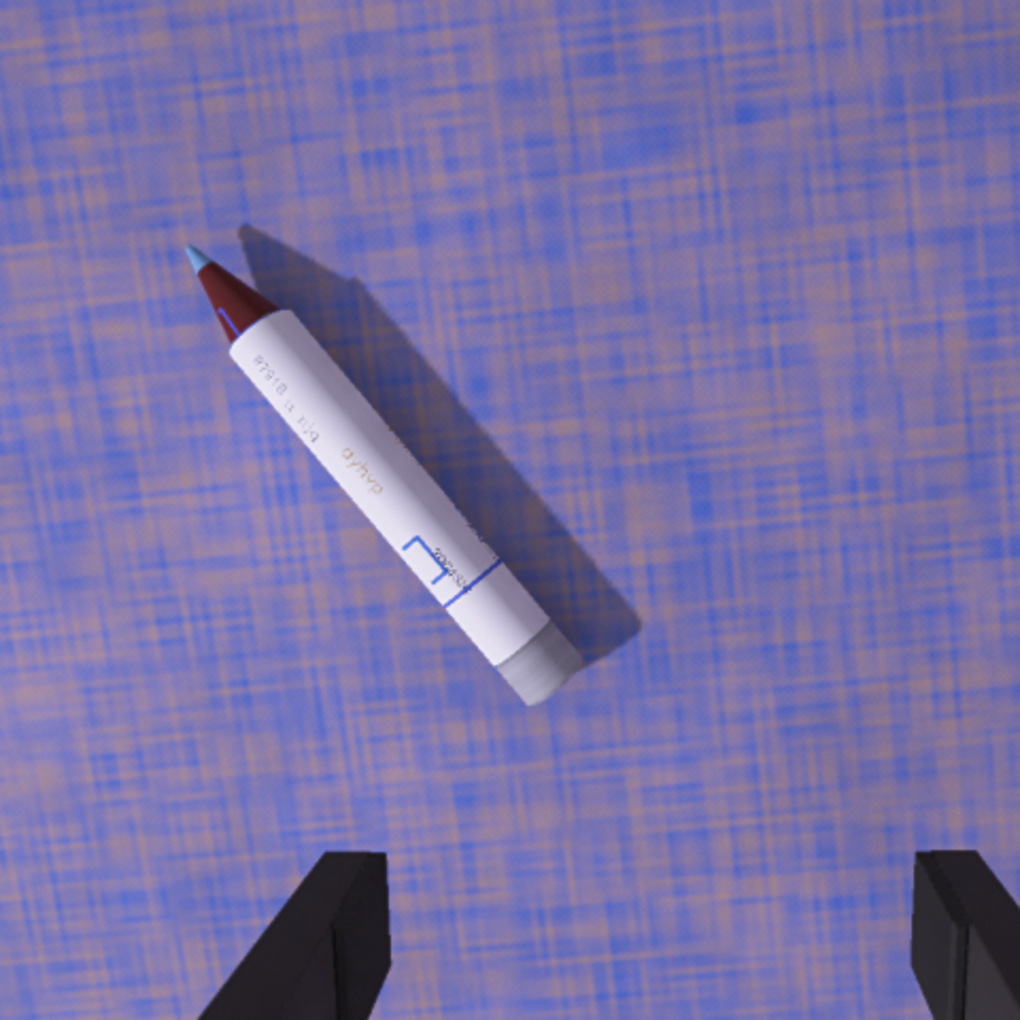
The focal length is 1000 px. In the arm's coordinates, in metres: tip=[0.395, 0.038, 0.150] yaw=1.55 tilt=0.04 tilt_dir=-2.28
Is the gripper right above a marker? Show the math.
Marker: pixel (389, 485)
Spot straight below the gripper: (668, 624)
Error right in the image ≈ -0.067 m
Error up in the image ≈ 0.038 m
Image right, in the arm's axes = (cos(yaw), sin(yaw)) = (cos(1.55), sin(1.55)) = (0.021, 1.000)
Image up, in the arm's axes = (-sin(yaw), cos(yaw)) = (-1.000, 0.021)
Move = error right × image right + error up × image up = -0.067 × (0.021, 1.000) + 0.038 × (-1.000, 0.021) = (-0.039, -0.066) m
New position = tip + move = (0.395, 0.038) + (-0.039, -0.066) = (0.356, -0.028) m
Distance to move = √((-0.039)² + (-0.066)²) = 0.077 m
Lined up (within 0.02 m)? 0.077 ≥ 0.02, so no
